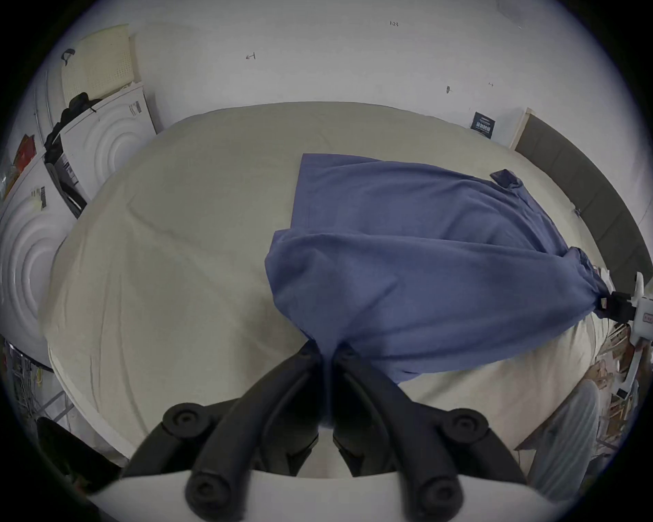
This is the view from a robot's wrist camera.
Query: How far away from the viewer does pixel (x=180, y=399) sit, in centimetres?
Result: 11.2 centimetres
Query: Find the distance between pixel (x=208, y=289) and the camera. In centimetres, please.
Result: 17.1 centimetres
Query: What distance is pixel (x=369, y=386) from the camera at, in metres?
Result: 0.063 metres
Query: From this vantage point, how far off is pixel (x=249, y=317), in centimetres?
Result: 15.9 centimetres
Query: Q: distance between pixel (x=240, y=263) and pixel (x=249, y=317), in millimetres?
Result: 59 millimetres
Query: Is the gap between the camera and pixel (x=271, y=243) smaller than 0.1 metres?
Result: no
